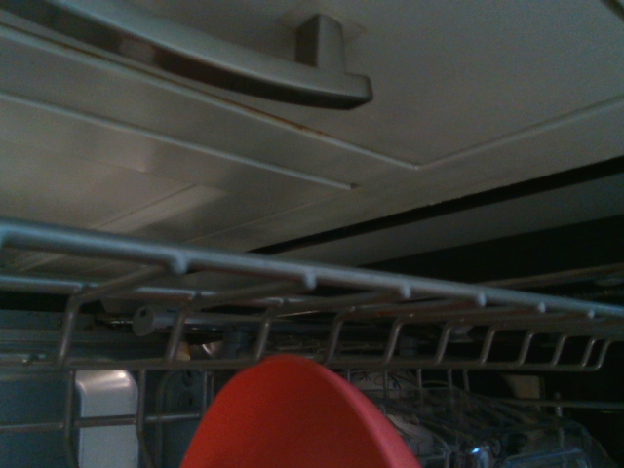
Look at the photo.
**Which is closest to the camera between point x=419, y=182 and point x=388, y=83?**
Point x=388, y=83.

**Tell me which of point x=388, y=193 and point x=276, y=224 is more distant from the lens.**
Point x=276, y=224.

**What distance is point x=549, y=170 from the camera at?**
29.8cm.

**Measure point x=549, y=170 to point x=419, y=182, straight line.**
6.4cm.

